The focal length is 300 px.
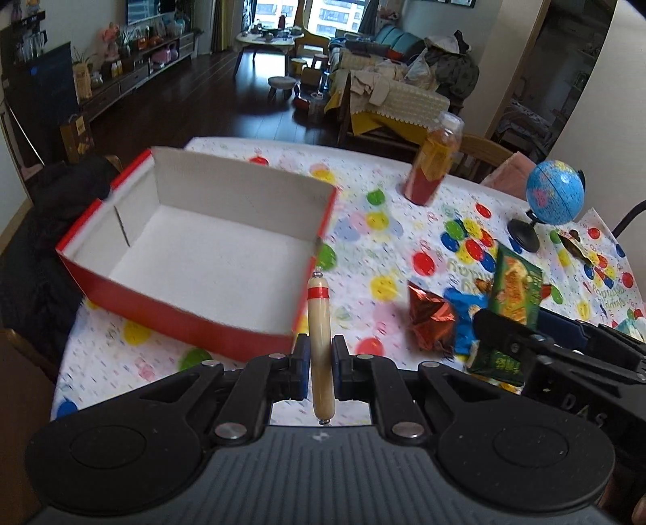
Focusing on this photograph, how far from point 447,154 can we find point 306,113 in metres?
2.294

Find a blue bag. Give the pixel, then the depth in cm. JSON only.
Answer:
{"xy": [464, 310], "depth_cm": 38.8}

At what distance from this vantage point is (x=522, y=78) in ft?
11.424

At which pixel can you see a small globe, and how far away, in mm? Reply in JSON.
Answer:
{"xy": [555, 198], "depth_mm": 439}

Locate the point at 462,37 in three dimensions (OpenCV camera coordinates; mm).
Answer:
(1055, -1720, 1557)

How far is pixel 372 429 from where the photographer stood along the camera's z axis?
0.060 meters

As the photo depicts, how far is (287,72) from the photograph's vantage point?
2.939m

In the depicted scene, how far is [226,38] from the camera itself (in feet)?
11.305

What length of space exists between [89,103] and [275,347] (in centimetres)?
254.4

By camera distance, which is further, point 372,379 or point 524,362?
point 524,362

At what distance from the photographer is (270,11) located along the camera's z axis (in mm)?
3349

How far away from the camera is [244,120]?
7.159 ft

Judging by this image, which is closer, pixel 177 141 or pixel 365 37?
pixel 177 141

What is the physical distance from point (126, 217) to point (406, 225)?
1.477ft

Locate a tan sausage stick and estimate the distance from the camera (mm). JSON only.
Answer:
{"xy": [319, 335], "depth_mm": 153}

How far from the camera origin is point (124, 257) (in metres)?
0.372

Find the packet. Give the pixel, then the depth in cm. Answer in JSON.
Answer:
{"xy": [514, 283], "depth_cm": 16.6}

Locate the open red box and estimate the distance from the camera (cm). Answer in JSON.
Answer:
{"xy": [193, 323], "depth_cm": 25.0}

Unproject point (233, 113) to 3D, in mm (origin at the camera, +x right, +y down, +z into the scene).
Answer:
(-726, -1319, 2241)

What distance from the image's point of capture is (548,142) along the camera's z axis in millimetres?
2332

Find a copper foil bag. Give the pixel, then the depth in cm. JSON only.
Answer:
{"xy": [431, 323], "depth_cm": 34.0}

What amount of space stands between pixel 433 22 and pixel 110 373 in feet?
11.534
